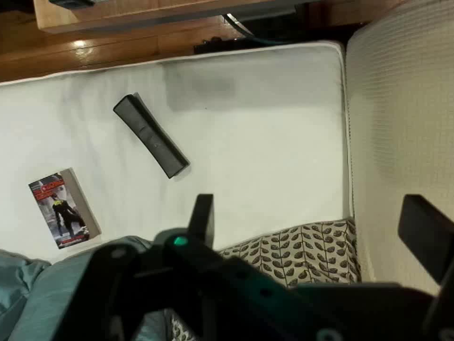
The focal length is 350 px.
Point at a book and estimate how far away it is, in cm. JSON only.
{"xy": [57, 193], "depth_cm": 80.4}
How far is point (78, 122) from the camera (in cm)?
79.6
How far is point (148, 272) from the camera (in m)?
0.11
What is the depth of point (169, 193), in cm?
77.0
